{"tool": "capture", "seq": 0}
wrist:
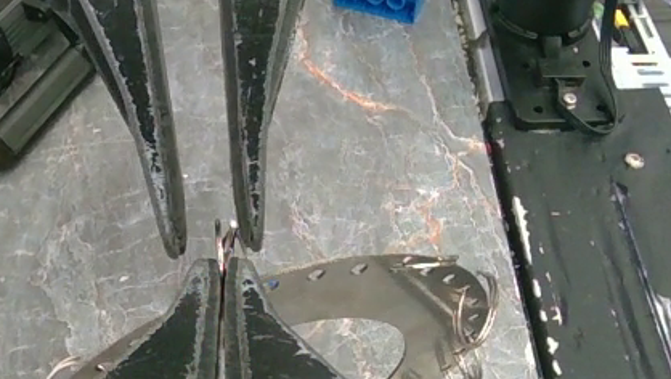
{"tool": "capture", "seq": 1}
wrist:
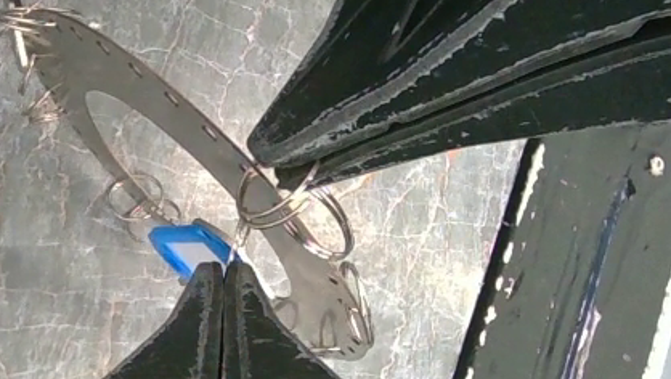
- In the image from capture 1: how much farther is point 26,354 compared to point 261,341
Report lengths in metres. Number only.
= 0.159
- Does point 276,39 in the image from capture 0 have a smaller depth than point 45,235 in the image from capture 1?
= yes
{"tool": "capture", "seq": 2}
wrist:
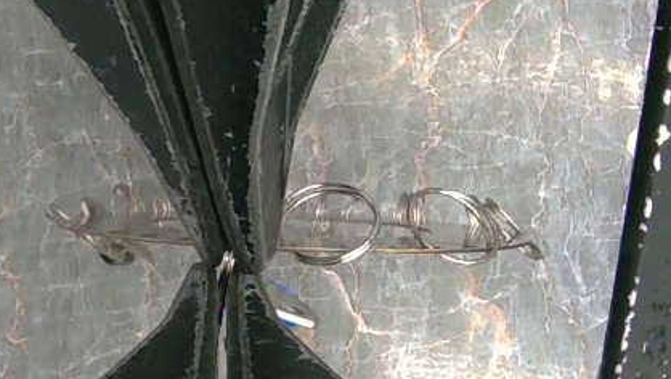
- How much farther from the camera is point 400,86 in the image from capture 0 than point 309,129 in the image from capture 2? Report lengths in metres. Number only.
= 0.170
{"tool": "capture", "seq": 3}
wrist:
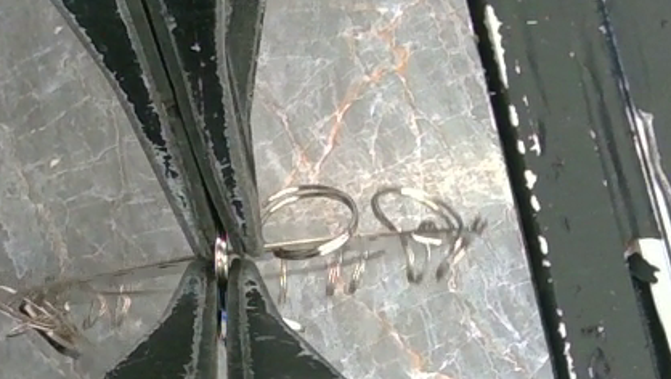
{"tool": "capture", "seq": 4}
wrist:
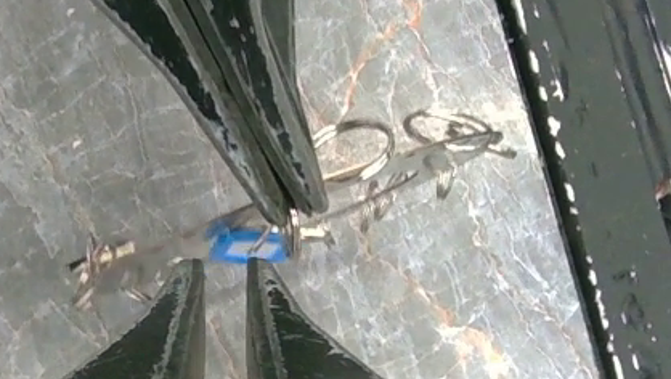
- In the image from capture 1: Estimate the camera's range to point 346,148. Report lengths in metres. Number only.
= 0.134
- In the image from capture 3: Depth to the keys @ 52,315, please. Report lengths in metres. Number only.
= 0.319
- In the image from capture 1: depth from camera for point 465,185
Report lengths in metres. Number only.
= 0.364
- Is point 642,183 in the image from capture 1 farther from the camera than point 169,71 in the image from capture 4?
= yes
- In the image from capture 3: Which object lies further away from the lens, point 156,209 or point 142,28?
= point 156,209
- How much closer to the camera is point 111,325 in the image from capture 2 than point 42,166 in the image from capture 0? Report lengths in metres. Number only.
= 0.119
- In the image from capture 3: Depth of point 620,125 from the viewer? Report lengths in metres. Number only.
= 0.374
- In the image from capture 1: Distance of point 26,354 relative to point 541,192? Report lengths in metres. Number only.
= 0.270
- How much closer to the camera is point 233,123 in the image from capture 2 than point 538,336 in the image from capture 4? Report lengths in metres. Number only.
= 0.241
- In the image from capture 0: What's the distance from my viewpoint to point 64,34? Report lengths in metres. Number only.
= 0.473
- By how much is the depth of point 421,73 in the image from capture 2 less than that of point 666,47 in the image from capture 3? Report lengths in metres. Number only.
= 0.060
